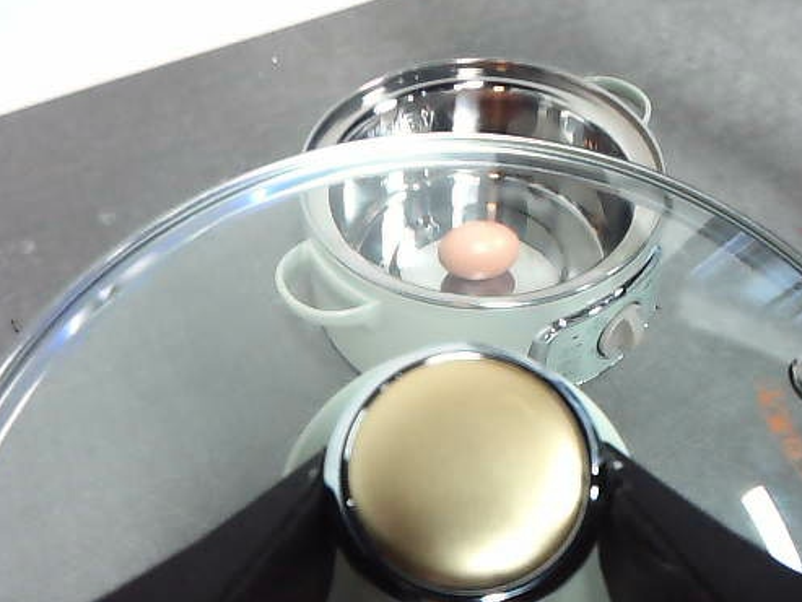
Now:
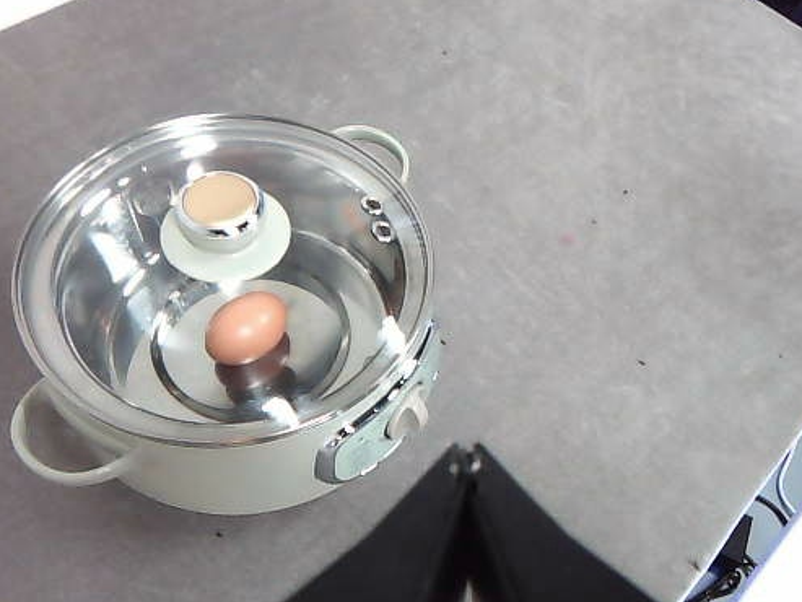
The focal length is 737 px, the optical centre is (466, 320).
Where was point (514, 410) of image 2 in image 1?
[729, 379]
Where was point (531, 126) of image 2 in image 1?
[773, 126]
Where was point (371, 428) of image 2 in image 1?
[586, 329]
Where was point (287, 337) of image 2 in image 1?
[510, 275]
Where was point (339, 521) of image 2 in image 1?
hidden
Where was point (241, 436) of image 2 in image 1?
[466, 302]
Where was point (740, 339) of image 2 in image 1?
out of view
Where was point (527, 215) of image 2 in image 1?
[761, 204]
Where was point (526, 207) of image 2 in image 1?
[760, 197]
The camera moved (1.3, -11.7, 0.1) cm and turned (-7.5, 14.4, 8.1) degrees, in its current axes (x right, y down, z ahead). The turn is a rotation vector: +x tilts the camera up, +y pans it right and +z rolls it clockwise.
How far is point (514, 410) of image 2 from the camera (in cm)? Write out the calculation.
In image 1: (729, 379)
Lens distortion: small
Corrected for the turn = (729, 379) rotated by (7.5, -14.4, -8.1) degrees = (533, 259)
Shift in y = 259 - 410 = -151 px
Pixels from centre = 259 - 320 = -61 px
Depth = (focal length * move down - pixels from centre * move ahead) / shift = (737 * (-11.7) - (-61) * 0.1) / (-151) = (-8622.9 - (-6.1)) / (-151) = -8616.8 / (-151) = 57.1 cm
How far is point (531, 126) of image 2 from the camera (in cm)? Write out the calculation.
In image 1: (773, 126)
Lens distortion: small
Corrected for the turn = (773, 126) rotated by (7.5, -14.4, -8.1) degrees = (546, 7)
Shift in y = 7 - 126 = -119 px
Pixels from centre = 7 - 320 = -313 px
Depth = (focal length * move down - pixels from centre * move ahead) / shift = (737 * (-11.7) - (-313) * 0.1) / (-119) = (-8622.9 - (-31.3)) / (-119) = -8591.6 / (-119) = 72.2 cm
